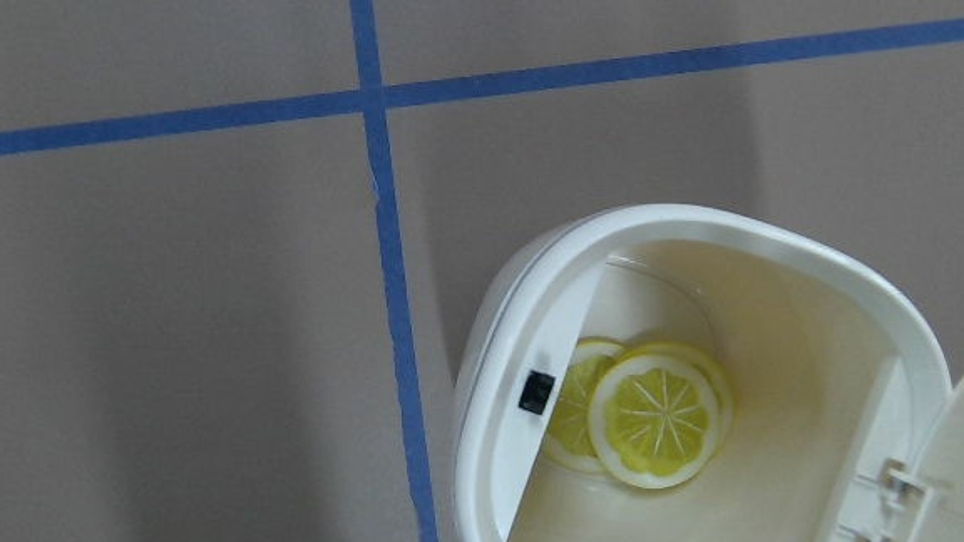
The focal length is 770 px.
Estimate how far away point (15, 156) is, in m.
0.34
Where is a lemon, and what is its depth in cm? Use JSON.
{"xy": [568, 444], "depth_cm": 34.3}
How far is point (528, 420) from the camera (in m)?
0.22
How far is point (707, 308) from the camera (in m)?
0.34
